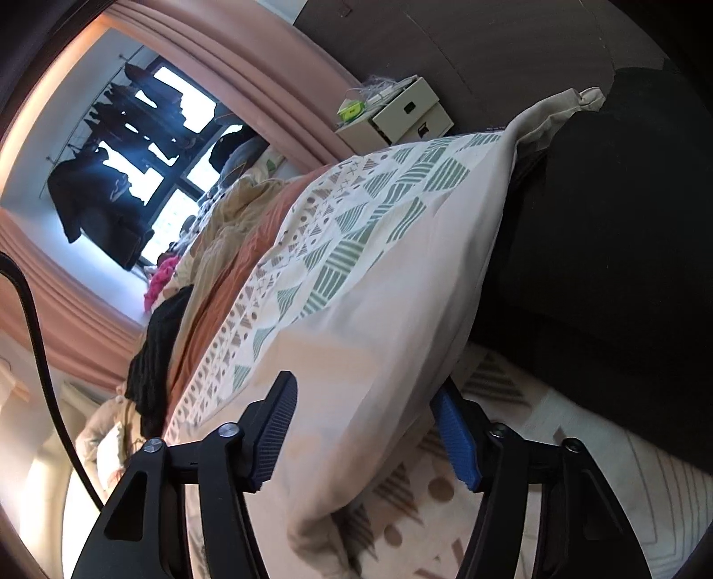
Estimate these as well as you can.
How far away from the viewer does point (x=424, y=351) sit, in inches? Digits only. 3.5
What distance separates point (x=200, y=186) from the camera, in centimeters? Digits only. 179.2
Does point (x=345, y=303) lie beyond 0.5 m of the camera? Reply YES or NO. NO.
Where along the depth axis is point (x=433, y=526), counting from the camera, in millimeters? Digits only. 111
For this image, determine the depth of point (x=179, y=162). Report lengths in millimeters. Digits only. 1615
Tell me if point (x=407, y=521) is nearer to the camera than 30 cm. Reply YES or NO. YES.
